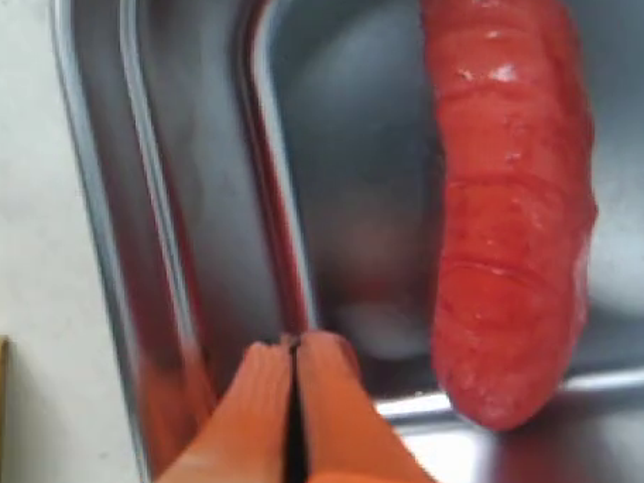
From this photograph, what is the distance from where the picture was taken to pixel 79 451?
187 mm

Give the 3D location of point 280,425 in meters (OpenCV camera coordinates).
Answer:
(-0.005, 0.023, 0.089)

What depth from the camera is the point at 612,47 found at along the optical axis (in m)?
0.148

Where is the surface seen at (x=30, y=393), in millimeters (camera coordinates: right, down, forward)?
(-78, 40, 187)

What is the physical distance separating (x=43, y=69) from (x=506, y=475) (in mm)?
147

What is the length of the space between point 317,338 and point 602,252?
74 millimetres

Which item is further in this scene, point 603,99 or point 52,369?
point 52,369

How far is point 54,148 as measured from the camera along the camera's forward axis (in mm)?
176

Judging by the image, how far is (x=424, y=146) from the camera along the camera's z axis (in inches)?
6.24

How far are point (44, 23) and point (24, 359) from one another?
8.8 centimetres

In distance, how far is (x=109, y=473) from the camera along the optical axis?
7.33 inches

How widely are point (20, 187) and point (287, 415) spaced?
4.68 inches

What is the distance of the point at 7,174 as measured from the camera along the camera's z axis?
179 mm

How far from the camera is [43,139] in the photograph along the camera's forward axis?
176 millimetres

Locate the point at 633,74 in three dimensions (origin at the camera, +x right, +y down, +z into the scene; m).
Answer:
(0.066, -0.035, 0.148)

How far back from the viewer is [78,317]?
0.594 ft

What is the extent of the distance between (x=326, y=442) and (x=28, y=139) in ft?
0.425

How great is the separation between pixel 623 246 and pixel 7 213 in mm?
150

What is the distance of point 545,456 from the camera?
15.9 centimetres
